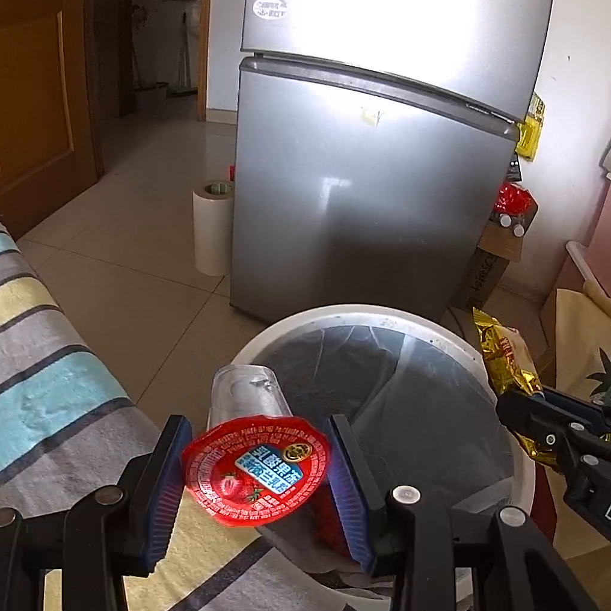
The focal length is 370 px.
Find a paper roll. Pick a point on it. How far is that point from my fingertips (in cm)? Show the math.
Where the fingertips would meet: at (258, 424), depth: about 13.1 cm
Paper roll: at (213, 230), depth: about 94.3 cm
Forward = object depth - fingertip depth = 94.3 - 13.1 = 81.2 cm
Right of the fingertips: about -12.1 cm
Down from the fingertips: about -29.3 cm
Distance = sqrt(forward^2 + right^2 + down^2) = sqrt(81.2^2 + (-12.1)^2 + (-29.3)^2) = 87.2 cm
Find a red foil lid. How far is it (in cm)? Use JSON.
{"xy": [258, 467], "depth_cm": 10.1}
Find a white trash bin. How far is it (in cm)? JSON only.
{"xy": [524, 467], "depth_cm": 20.5}
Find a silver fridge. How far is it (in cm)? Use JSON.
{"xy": [384, 148], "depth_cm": 52.4}
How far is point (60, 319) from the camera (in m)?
0.228
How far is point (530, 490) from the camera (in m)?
0.191
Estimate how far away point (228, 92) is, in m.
2.075
